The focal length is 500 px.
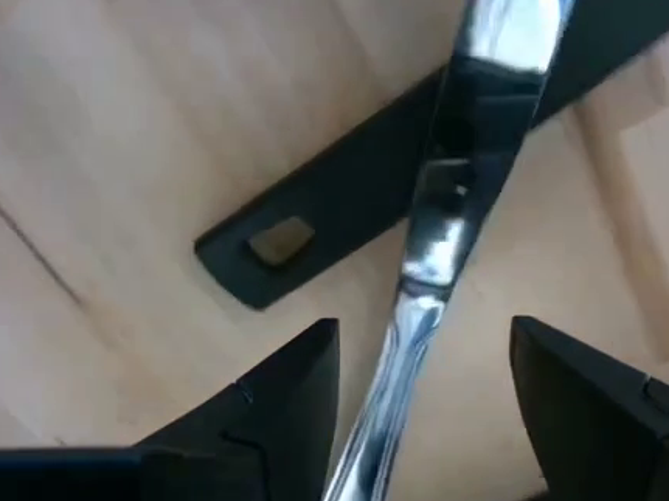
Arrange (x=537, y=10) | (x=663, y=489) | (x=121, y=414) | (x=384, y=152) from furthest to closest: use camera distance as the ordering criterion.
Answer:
(x=121, y=414) > (x=384, y=152) > (x=537, y=10) > (x=663, y=489)

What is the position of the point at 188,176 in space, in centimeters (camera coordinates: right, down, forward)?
(-3.4, -1.7, 12.3)

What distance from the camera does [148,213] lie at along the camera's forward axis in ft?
0.414

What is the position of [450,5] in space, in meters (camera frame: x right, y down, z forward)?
(0.025, -0.053, 0.107)

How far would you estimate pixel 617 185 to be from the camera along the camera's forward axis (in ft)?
0.387

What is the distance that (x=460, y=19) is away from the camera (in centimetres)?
10.8

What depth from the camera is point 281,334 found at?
0.137 meters

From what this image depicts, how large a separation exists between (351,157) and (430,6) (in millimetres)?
36

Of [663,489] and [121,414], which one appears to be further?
[121,414]

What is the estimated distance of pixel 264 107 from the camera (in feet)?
0.382

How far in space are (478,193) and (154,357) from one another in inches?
3.75

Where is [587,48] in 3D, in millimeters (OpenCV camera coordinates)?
(54, -44, 103)

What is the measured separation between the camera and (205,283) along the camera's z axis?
5.20 inches

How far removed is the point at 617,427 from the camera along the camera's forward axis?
0.065m

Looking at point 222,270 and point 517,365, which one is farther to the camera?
point 222,270

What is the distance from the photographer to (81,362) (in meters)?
0.142

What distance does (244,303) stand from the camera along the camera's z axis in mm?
131

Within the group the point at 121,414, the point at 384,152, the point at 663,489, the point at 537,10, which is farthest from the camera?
the point at 121,414

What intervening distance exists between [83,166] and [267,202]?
4.3 cm

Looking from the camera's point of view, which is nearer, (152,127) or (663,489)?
(663,489)

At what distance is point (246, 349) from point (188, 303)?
0.77 inches

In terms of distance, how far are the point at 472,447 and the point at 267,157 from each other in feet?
0.336

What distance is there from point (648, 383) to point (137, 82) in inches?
4.55
